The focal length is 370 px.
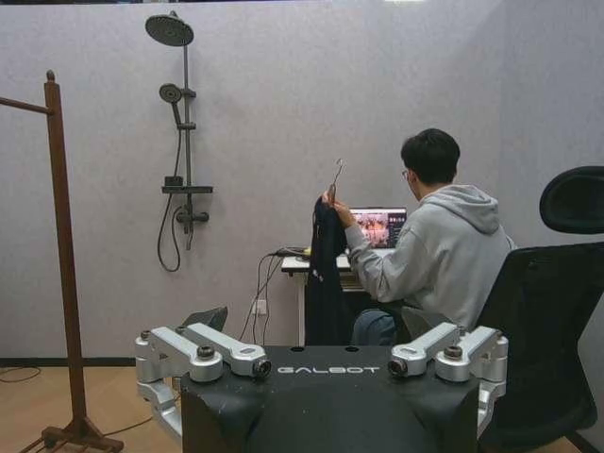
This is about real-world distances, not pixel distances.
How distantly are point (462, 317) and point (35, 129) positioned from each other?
2.487m

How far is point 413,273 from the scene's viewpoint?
1.167m

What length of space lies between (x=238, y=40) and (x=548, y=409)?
218.7 cm

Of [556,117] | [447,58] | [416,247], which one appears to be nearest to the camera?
[416,247]

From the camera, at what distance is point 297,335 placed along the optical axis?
2257mm

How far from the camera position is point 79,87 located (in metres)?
2.166

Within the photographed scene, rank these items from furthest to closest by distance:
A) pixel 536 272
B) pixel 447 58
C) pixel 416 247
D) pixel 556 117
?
pixel 447 58, pixel 556 117, pixel 416 247, pixel 536 272

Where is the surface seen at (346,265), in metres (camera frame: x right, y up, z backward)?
(0.222, -0.166, -1.705)

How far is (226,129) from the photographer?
2.163 m

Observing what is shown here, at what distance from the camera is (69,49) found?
2150 millimetres

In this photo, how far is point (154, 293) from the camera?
227.0cm

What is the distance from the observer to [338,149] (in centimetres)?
215.3

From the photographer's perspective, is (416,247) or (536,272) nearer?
(536,272)

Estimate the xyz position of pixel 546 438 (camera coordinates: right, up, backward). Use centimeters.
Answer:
(67.7, -57.0, -100.7)

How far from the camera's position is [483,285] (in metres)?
1.121

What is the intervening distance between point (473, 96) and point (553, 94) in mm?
472

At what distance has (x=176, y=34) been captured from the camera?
5.907 feet

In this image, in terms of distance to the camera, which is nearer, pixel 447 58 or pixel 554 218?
pixel 554 218

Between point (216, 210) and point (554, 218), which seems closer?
point (554, 218)

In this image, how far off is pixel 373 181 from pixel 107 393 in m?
1.900

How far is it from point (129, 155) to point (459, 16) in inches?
80.36

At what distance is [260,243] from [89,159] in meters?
1.138

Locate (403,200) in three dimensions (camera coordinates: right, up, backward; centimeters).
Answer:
(61.3, 16.9, -216.8)
